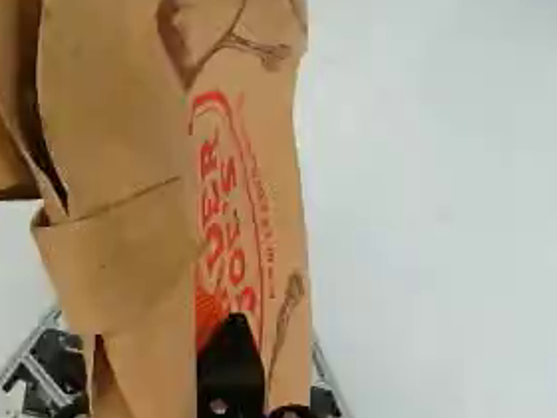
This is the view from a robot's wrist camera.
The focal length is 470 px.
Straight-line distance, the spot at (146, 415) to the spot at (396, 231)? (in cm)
Approximately 107.6 cm.

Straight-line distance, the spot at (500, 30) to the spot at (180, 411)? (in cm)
Approximately 115.6 cm.

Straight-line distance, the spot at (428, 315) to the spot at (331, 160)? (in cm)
Approximately 44.2 cm.

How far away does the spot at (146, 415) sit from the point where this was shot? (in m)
Approximately 0.117 m.

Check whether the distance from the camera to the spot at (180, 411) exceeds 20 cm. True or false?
False

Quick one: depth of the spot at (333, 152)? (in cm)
109.4 cm or so.

